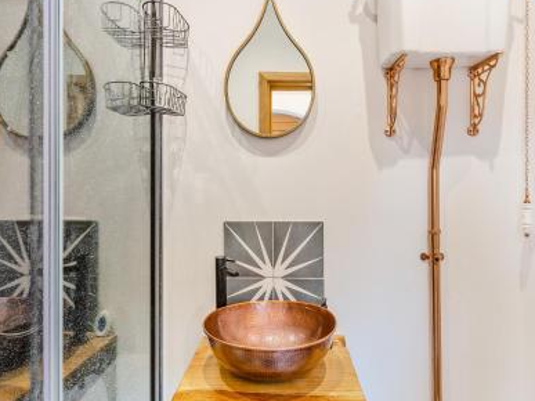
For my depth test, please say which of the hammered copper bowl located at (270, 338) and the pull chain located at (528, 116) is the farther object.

The pull chain

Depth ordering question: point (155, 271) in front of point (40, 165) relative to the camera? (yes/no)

No

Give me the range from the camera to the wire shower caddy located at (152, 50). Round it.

Roughly 4 ft

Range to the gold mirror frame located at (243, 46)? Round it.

Roughly 5 ft

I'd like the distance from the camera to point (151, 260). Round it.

Roughly 4 ft

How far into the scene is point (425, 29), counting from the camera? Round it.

Roughly 4 ft

